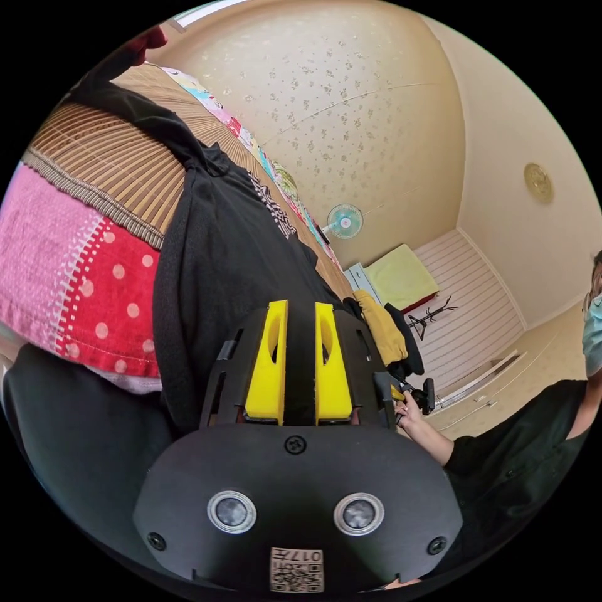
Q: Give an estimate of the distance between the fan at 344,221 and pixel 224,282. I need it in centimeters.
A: 207.0
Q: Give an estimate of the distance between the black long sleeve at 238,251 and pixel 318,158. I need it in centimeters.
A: 198.3
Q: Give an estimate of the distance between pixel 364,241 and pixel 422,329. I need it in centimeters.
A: 167.6
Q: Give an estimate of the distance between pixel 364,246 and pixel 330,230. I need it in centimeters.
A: 95.7
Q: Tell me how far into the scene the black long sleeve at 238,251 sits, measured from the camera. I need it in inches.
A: 7.9
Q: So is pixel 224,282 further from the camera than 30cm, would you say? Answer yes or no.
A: No
